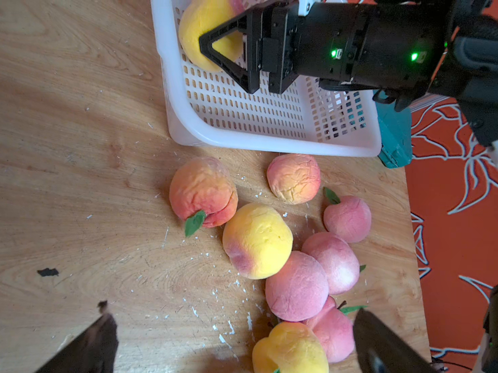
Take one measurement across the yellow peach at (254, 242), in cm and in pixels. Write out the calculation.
Real span ≈ 7.0 cm
Edge pixels: (230, 258), (285, 223)
Span in the image = √((285 - 230)² + (258 - 223)²) = 65 px
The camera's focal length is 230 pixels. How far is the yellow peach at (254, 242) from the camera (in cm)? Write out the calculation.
Distance = focal length · real span / span in the image = 230 · 7.0 / 65 = 24.8 cm
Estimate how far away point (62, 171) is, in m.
0.203
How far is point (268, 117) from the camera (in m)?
0.367
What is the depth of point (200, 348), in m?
0.245
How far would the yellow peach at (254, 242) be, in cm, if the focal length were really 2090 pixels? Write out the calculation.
Distance = focal length · real span / span in the image = 2090 · 7.0 / 65 = 225.1 cm
